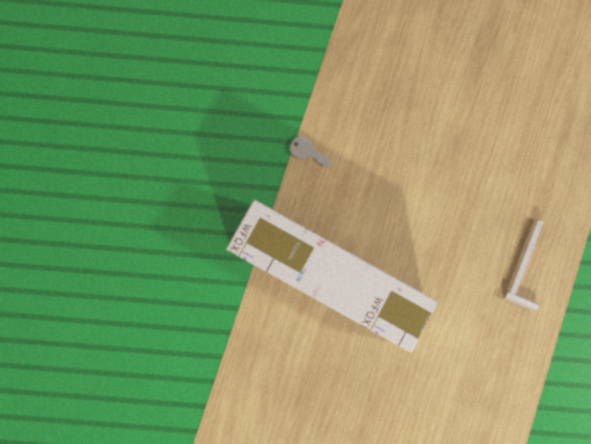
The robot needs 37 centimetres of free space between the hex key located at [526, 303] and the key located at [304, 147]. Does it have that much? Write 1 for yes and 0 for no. 0
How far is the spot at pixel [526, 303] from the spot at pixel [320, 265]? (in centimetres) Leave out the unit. 18
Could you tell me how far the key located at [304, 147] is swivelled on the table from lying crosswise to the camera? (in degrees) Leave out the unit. 32
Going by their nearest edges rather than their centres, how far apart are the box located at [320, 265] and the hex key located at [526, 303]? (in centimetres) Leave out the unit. 7
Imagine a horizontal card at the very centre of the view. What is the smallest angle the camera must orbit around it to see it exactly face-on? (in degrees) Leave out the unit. 4
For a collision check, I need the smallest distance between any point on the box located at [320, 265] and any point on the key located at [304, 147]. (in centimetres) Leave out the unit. 5
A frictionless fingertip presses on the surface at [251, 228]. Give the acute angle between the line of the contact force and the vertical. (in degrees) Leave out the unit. 0
